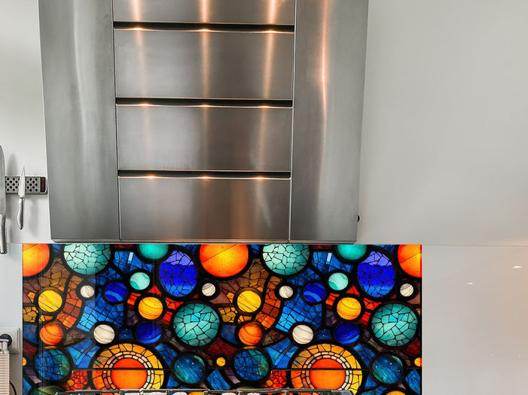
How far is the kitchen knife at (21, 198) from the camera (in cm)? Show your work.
Edge pixels: (23, 167), (19, 230)
Physical size across the view ≈ 20.3 cm
Size in pixels = √((23 − 19)² + (230 − 167)²) = 63 px
Focal length ≈ 630 px
Depth = focal length × physical size ÷ size in pixels = 630 × 20.3 ÷ 63 = 203.0 cm
